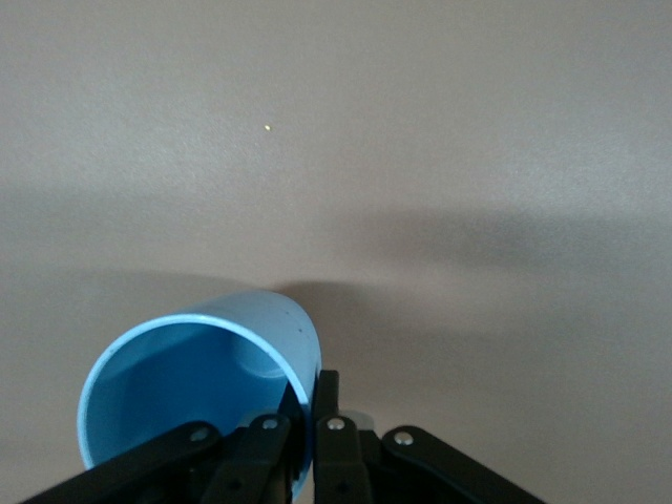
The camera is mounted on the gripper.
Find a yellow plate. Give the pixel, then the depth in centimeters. I can't tell, because I don't see any yellow plate.
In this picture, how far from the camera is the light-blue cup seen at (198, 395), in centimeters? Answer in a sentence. The photo places the light-blue cup seen at (198, 395) at a depth of 19.1 centimetres.
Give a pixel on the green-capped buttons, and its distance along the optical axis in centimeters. I can't tell, because I don't see any green-capped buttons.
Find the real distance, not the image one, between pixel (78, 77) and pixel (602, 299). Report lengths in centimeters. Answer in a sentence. The vector from pixel (78, 77) to pixel (602, 299) has a length of 32.7 centimetres.
